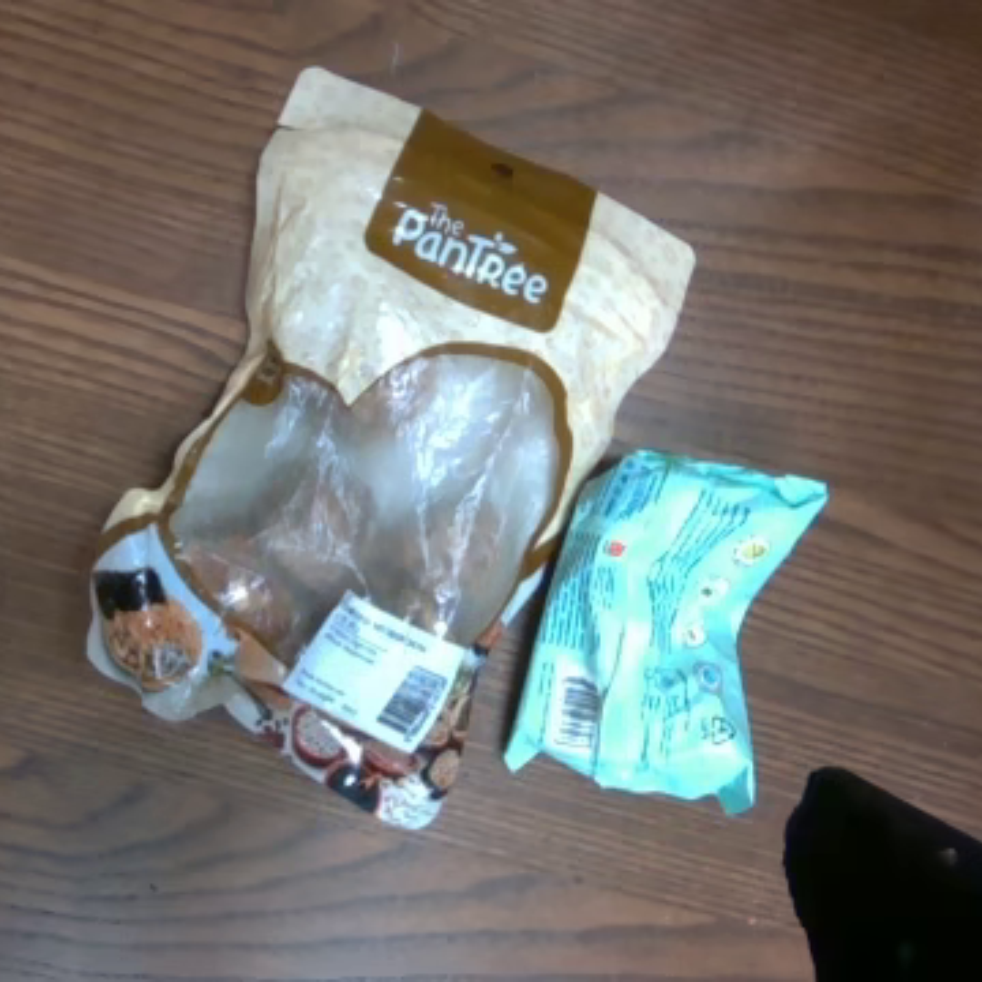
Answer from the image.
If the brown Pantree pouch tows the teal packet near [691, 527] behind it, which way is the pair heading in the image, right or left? Left.
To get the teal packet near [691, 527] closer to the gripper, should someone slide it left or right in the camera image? Left.
